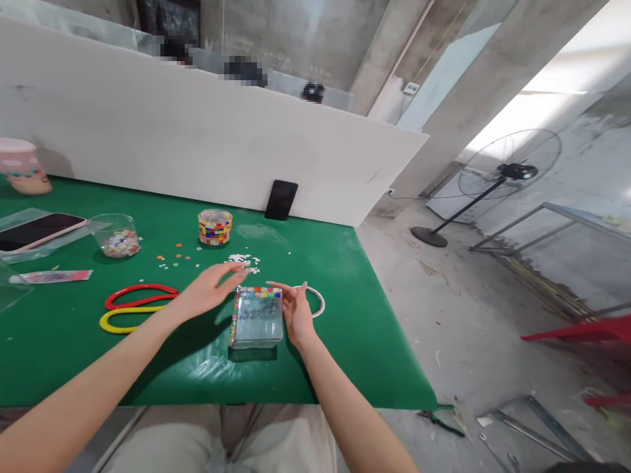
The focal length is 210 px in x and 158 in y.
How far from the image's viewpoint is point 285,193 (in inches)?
24.61

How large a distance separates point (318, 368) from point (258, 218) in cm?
50.9

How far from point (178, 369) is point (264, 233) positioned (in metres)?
0.41

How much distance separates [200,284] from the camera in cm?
27.8

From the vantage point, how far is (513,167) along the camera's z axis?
1956 millimetres

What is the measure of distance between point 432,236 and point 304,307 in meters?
2.70

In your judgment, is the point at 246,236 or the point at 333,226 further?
the point at 333,226

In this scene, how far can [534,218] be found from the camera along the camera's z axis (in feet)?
9.38

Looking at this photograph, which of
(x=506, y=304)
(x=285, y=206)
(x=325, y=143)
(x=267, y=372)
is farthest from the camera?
(x=506, y=304)

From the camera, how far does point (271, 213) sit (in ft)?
2.15

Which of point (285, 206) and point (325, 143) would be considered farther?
point (285, 206)

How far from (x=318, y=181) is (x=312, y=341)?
1.698 ft

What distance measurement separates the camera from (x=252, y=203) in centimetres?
62.9

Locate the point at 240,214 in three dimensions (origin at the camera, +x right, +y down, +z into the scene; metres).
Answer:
(-0.238, -0.096, 0.631)

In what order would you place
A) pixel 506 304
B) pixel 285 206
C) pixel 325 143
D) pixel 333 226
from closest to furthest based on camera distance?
pixel 325 143, pixel 285 206, pixel 333 226, pixel 506 304

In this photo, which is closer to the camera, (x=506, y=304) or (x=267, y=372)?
(x=267, y=372)

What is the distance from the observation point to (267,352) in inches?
13.02

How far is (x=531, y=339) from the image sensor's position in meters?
1.60

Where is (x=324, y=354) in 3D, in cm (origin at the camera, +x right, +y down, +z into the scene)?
(1.2, 23.4, 31.5)

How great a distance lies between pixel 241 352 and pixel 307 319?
121 mm

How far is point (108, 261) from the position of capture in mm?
374

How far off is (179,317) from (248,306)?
0.10 m

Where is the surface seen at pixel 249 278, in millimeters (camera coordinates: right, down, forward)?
(-145, 122, 443)
